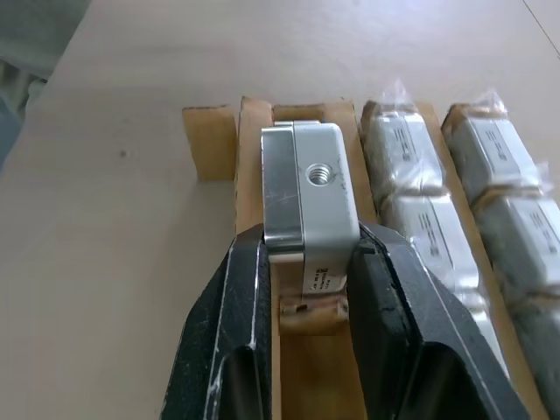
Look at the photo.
Input: Which is closer to the camera if you compare the point at (339,243) and the point at (373,35)?
Output: The point at (339,243).
Input: Check whether the point at (537,220) lies at a greater depth than the point at (293,157). (yes/no)
Output: Yes.
Input: How far from the camera would you say the point at (331,300) is? Measure in cm. Round it.
Output: About 11 centimetres.
Input: dist the point at (331,300) to the point at (512,333)? Measure in cm. Round it.
Output: About 7 centimetres.
Input: What distance separates the point at (491,341) from the camera? Measure in cm. Round it.
Output: About 11 centimetres.
Input: Looking at this photo, what's the depth of the point at (512,333)? Measure in cm. Round it.
Output: About 12 centimetres.
